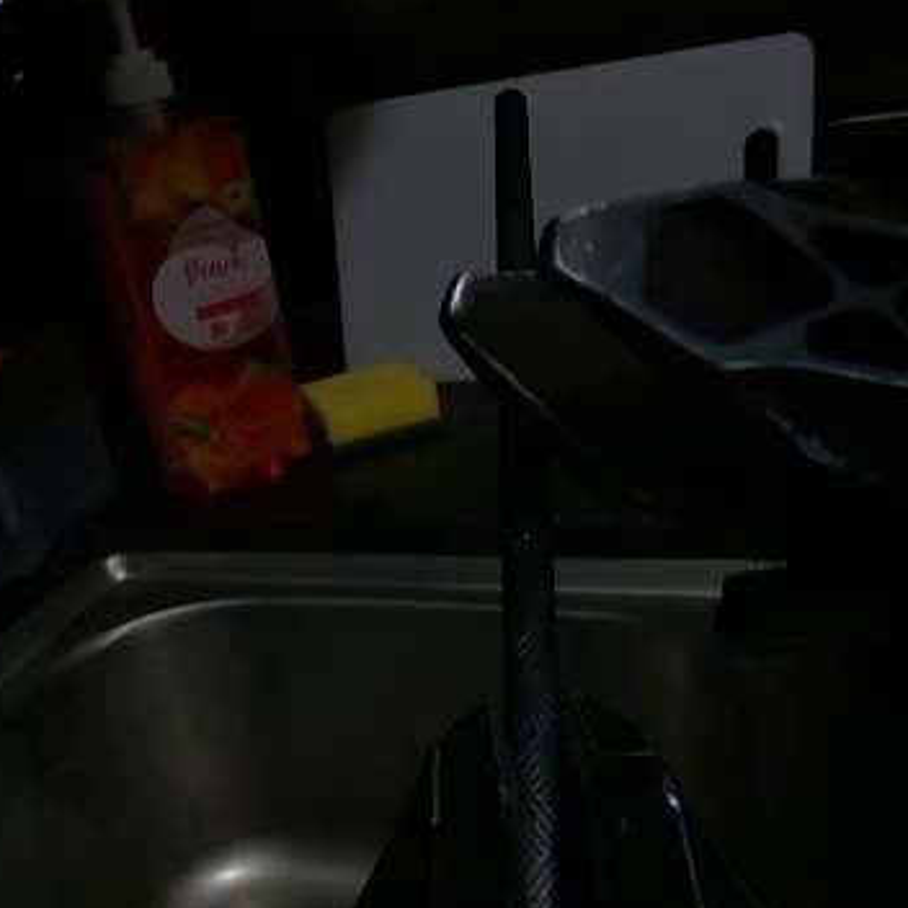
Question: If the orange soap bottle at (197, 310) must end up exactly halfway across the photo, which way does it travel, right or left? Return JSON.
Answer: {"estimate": "right"}

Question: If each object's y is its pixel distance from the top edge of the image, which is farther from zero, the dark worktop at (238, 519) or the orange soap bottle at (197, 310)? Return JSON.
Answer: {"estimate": "the dark worktop"}

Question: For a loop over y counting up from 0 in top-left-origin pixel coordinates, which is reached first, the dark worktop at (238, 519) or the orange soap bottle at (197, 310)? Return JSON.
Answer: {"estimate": "the orange soap bottle"}

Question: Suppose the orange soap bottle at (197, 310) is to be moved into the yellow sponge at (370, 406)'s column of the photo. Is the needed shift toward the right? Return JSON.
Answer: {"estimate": "yes"}

